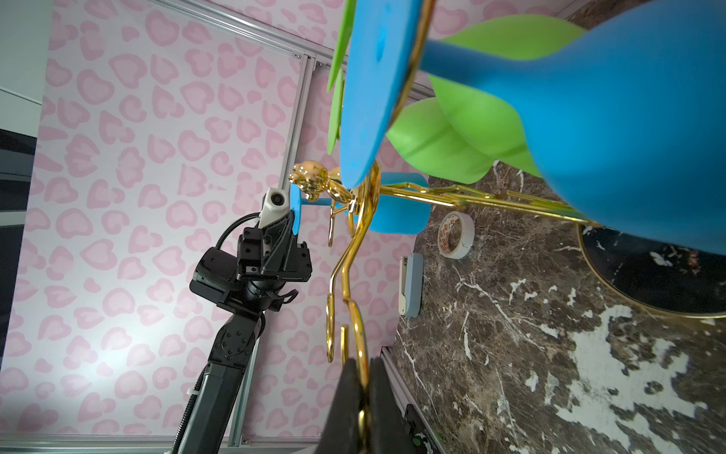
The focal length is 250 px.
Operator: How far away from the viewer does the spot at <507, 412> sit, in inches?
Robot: 14.2 inches.
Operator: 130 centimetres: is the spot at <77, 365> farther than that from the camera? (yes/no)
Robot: No.
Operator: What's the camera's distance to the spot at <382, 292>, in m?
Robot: 0.799 metres.
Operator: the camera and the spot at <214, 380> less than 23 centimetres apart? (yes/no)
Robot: No.
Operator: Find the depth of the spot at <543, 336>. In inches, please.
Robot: 13.1 inches.
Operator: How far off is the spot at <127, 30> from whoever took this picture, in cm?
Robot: 59.6 centimetres.
